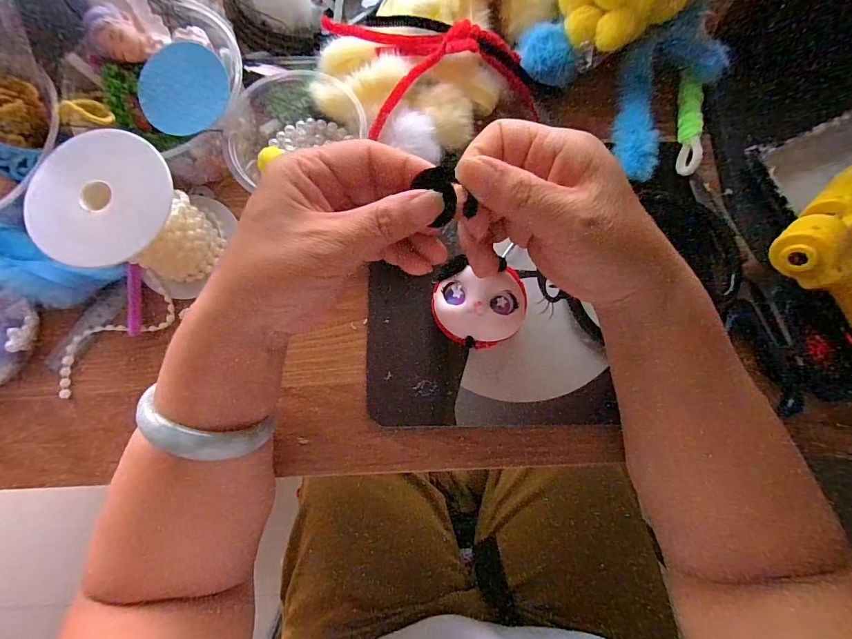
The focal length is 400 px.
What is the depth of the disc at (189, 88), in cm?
25.4
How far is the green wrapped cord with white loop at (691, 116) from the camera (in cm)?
29.4
